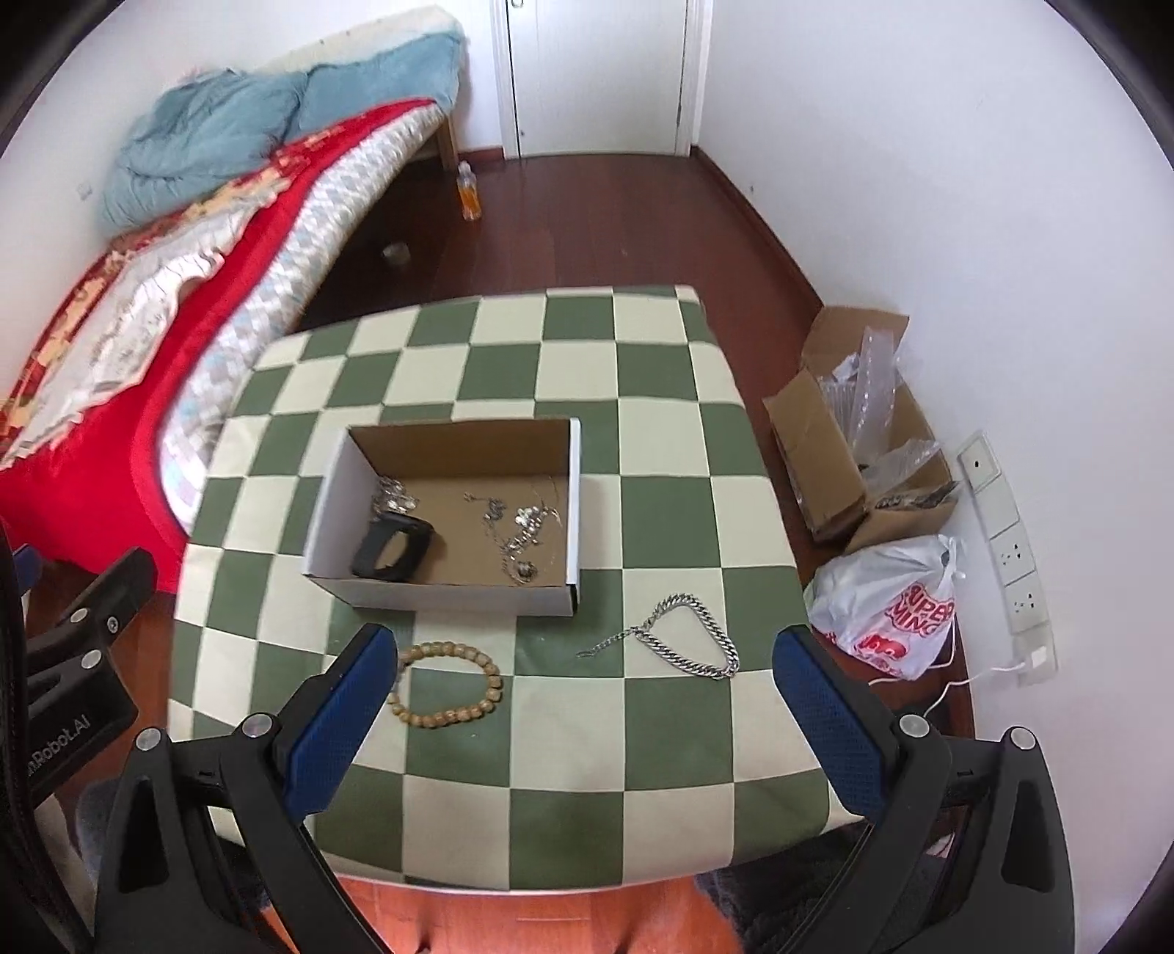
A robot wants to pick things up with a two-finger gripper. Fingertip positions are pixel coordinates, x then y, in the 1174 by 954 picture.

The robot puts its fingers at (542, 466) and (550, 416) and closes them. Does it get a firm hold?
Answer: No

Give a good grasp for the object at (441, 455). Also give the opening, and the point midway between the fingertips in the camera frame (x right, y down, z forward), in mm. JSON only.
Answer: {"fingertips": [[495, 578], [496, 626]], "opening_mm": 32, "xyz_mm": [-56, 65, 280]}

